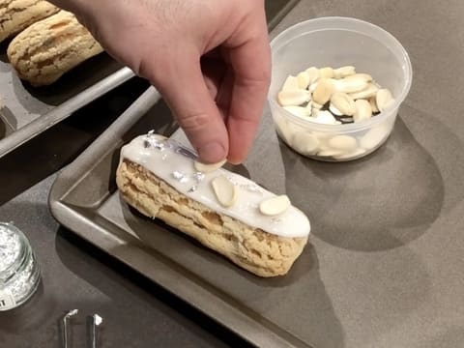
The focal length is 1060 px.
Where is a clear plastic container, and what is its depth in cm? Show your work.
Position in the image: (336, 55)
Edges: (325, 159), (349, 18)
Size in pixels = √((349 − 325)² + (159 − 18)²) = 143 px
Real size ≈ 10.0 cm
Depth = focal length × real size ÷ size in pixels = 1060 × 10.0 ÷ 143 = 74.1 cm
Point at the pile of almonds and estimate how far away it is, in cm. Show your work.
Position in the image: (333, 96)
Edges: (278, 93), (392, 98)
Size in pixels = √((392 − 278)² + (98 − 93)²) = 114 px
Real size ≈ 7.8 cm
Depth = focal length × real size ÷ size in pixels = 1060 × 7.8 ÷ 114 = 72.5 cm
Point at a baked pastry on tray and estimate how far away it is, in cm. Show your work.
Position in the image: (213, 206)
Edges: (122, 156), (300, 252)
Size in pixels = √((300 − 122)² + (252 − 156)²) = 202 px
Real size ≈ 12.6 cm
Depth = focal length × real size ÷ size in pixels = 1060 × 12.6 ÷ 202 = 66.1 cm
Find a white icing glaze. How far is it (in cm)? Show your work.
Position in the image: (202, 189)
Edges: (127, 145), (306, 234)
Size in pixels = √((306 − 127)² + (234 − 145)²) = 200 px
Real size ≈ 12.5 cm
Depth = focal length × real size ÷ size in pixels = 1060 × 12.5 ÷ 200 = 66.2 cm
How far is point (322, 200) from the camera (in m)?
0.695
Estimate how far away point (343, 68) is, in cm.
74.5
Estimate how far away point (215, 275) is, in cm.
66.3
